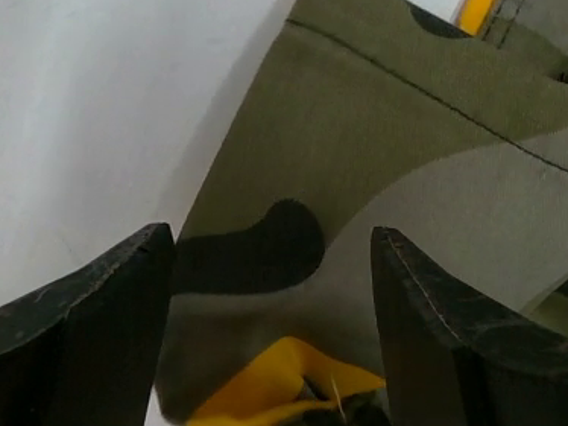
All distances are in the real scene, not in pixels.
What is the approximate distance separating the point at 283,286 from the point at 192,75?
71 millimetres

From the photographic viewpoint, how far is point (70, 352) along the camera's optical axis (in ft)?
0.285

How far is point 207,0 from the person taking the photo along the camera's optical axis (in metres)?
0.168

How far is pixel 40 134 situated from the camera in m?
0.184

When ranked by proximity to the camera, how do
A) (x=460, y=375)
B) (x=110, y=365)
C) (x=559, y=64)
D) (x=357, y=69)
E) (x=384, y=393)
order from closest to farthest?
(x=460, y=375), (x=110, y=365), (x=357, y=69), (x=559, y=64), (x=384, y=393)

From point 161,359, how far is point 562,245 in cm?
13.0

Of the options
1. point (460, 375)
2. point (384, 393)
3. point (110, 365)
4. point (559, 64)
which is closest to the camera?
point (460, 375)

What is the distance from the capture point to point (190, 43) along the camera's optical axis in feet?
0.572

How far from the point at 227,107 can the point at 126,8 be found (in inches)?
1.63

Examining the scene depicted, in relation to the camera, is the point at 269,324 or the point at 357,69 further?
the point at 269,324

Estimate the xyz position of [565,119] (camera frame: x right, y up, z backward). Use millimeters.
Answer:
(80, 27, -167)

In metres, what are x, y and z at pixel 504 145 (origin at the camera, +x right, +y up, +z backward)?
(0.064, 0.020, -0.171)

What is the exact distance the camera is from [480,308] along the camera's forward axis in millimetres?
93

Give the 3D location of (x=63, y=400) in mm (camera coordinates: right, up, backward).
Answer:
(-31, -26, -85)

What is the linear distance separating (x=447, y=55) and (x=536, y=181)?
0.046 m

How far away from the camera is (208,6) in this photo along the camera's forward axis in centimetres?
16.9

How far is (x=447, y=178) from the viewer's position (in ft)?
0.576

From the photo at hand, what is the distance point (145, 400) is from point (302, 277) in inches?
2.88

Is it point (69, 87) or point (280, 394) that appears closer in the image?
point (69, 87)

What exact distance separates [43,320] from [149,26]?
10.8 cm

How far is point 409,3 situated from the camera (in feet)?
0.532

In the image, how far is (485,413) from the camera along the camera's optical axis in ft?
0.209

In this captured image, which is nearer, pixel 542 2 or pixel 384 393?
pixel 542 2
